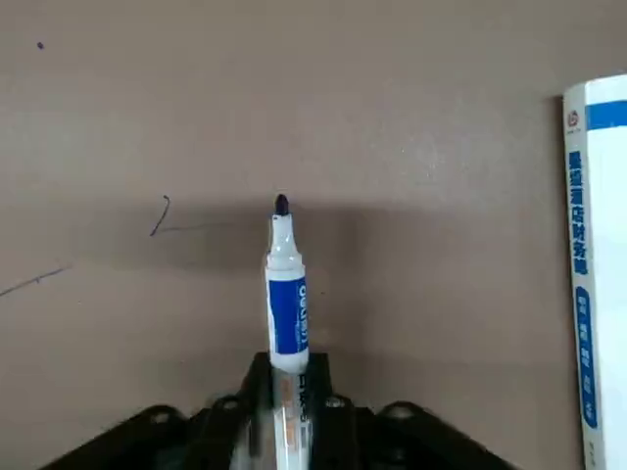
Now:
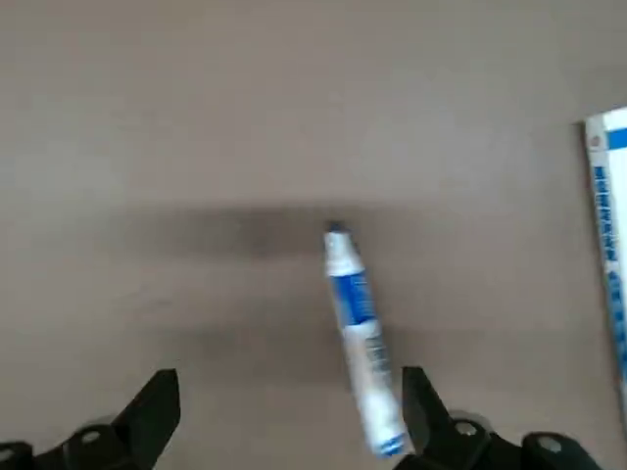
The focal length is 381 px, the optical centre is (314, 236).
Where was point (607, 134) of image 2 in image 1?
[588, 109]
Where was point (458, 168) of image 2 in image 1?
[401, 143]
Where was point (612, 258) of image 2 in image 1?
[583, 270]
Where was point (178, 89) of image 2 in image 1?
[69, 18]
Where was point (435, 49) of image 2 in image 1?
out of view
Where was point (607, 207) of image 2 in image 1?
[581, 204]
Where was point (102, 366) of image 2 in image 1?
out of view
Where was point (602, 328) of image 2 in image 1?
[567, 360]
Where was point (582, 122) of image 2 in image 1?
[560, 96]
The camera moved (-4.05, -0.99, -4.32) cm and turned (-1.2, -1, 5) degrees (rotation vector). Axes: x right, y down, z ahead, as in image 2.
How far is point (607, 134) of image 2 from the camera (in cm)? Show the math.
Same point in image 1: (588, 109)
Lens distortion: small
With the camera's turn undone = (588, 109) rotated by (1.2, 1, -5) degrees = (588, 74)
Disparity in y = 74 - 134 = -60 px
Pixels from centre = 74 - 236 = -162 px
Depth = (focal length * move down - pixels from centre * move ahead) / disparity = (381 * (-0.99) - (-162) * (-4.32)) / (-60) = (-377.19 - 699.84) / (-60) = -1077.03 / (-60) = 18.0 cm
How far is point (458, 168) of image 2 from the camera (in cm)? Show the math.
Same point in image 1: (401, 143)
Lens distortion: small
With the camera's turn undone = (401, 143) rotated by (1.2, 1, -5) degrees = (400, 127)
Disparity in x = 400 - 458 = -58 px
Pixels from centre = 400 - 314 = 86 px
Depth = (focal length * move right - pixels from centre * move ahead) / disparity = (381 * (-4.05) - 86 * (-4.32)) / (-58) = (-1543.05 - (-371.52)) / (-58) = -1171.53 / (-58) = 20.2 cm
